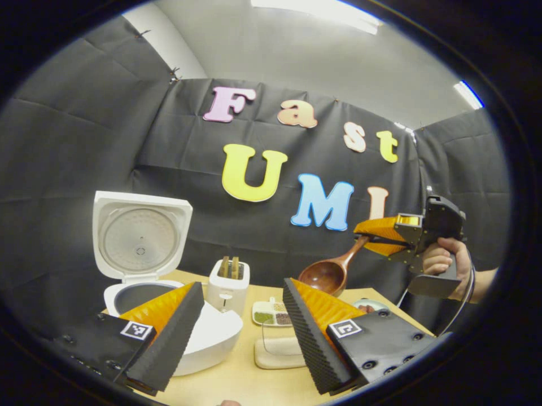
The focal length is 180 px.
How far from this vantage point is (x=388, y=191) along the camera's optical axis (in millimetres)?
1007

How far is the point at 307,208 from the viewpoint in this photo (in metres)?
1.012

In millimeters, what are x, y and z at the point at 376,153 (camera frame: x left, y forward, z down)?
(-730, 1034, -372)

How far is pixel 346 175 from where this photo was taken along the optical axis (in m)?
1.047

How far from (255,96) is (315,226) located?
1.021 metres

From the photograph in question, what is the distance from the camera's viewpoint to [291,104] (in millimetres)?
1028

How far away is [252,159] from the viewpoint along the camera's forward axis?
98.2 cm

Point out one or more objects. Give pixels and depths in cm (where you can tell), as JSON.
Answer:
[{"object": "bench", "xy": [239, 377]}, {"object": "white toaster", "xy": [229, 287], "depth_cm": 49.9}, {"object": "rice cooker", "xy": [143, 264], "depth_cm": 36.6}, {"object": "wooden spoon", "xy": [329, 274]}]

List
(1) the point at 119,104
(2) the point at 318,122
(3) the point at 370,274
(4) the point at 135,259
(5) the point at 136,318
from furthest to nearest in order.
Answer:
(2) the point at 318,122, (3) the point at 370,274, (1) the point at 119,104, (4) the point at 135,259, (5) the point at 136,318

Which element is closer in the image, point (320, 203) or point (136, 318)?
point (136, 318)

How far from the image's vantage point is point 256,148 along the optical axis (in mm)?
987

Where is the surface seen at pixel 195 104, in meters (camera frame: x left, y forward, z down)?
(0.457, 0.935, -0.739)

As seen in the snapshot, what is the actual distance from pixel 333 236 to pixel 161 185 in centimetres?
106.4

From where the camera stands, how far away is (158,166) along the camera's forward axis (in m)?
0.872

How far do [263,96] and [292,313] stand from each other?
4.228 ft

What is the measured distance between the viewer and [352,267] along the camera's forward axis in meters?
0.941

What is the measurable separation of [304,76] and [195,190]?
225.3cm

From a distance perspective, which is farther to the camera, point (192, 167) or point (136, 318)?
point (192, 167)
